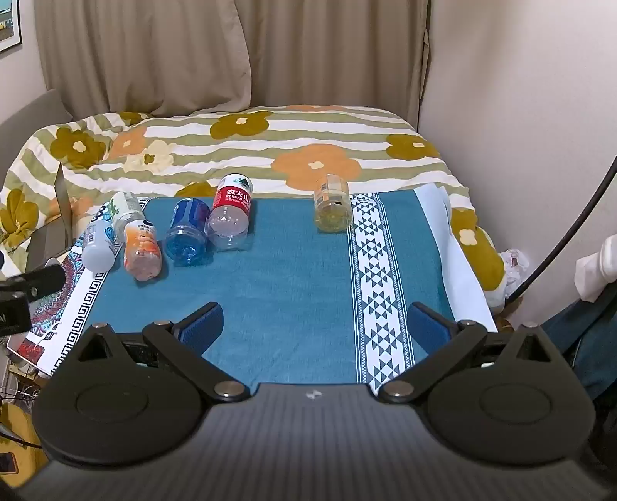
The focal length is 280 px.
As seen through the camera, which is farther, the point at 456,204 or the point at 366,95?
the point at 366,95

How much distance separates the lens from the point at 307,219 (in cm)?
47.8

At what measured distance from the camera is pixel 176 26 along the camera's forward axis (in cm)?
101.5

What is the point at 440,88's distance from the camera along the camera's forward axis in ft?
3.640

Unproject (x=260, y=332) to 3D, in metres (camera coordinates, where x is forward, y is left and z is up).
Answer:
(0.334, 0.063, -0.116)

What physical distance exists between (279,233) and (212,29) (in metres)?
1.223

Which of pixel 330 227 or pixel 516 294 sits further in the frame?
pixel 516 294

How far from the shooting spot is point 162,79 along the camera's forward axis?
1243 mm

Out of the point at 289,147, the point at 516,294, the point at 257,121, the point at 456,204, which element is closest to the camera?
the point at 516,294

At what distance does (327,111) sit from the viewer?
1.230 meters

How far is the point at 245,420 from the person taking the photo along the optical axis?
1.82 inches

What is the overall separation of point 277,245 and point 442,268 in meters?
0.246

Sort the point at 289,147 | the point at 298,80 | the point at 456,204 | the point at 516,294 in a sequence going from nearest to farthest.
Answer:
the point at 516,294, the point at 456,204, the point at 289,147, the point at 298,80

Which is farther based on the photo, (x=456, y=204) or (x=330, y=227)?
(x=456, y=204)

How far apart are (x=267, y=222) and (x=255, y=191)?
39.7 cm

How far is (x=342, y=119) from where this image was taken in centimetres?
117.2

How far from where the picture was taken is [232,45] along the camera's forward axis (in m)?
1.066

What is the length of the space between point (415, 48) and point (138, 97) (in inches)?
61.08

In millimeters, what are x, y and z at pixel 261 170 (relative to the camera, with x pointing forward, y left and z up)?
(922, 169, 221)

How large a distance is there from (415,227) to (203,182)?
0.699 m

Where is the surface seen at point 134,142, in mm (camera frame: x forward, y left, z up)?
(1110, 834, 446)

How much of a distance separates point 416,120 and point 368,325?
1.373m

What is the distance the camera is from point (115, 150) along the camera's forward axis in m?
1.095
